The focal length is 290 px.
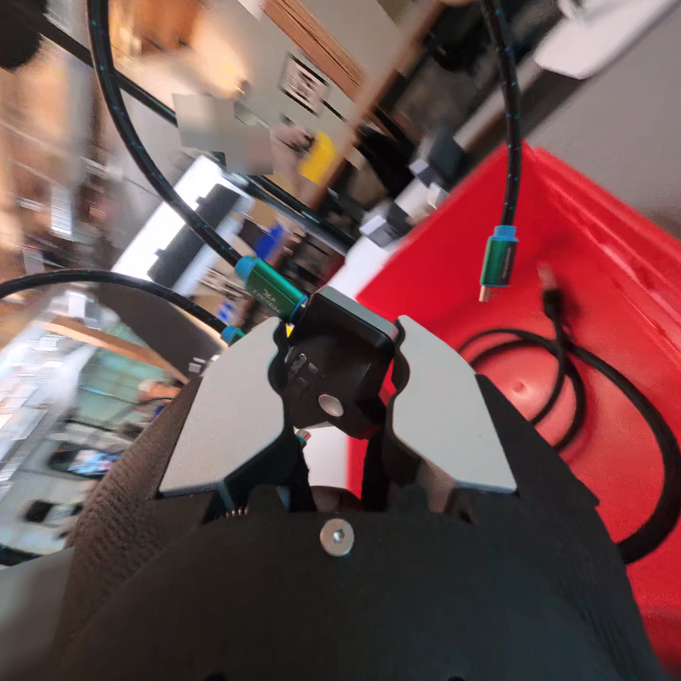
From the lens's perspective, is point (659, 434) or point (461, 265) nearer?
point (659, 434)

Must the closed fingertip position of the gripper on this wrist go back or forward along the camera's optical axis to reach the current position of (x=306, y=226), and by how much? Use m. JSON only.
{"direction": "forward", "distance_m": 0.557}

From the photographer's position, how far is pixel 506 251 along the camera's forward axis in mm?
137

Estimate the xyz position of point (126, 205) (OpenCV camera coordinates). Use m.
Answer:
(-3.574, -2.263, 4.778)

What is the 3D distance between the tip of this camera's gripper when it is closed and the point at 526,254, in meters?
0.253

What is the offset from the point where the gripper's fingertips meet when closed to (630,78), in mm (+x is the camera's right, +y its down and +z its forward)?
(290, -251, 141)

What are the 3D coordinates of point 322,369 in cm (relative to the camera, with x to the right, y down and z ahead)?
(-0.8, 1.3, 12.5)

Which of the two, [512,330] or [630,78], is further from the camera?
[630,78]

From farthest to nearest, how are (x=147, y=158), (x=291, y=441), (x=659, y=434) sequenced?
(x=659, y=434), (x=147, y=158), (x=291, y=441)

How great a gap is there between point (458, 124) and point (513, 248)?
104.02 inches

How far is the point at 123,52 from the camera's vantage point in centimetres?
338.7

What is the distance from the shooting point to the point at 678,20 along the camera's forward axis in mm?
270

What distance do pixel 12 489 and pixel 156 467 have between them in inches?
264.34

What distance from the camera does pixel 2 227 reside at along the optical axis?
10.301 ft

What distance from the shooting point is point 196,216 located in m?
0.123

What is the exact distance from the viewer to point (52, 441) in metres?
4.554

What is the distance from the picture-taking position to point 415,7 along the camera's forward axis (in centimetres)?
137.8

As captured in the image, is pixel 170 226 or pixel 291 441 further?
pixel 170 226

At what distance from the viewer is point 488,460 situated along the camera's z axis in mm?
66

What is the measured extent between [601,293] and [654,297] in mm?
71

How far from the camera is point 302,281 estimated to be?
266.3cm

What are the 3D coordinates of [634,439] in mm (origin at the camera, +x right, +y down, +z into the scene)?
(178, 60, 173)

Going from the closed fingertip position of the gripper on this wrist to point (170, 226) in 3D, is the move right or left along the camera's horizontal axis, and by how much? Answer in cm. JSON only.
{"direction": "left", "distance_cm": 30.5}

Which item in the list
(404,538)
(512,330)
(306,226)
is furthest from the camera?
(306,226)

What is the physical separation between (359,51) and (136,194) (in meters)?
4.076

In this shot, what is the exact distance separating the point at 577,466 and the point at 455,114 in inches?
111.20
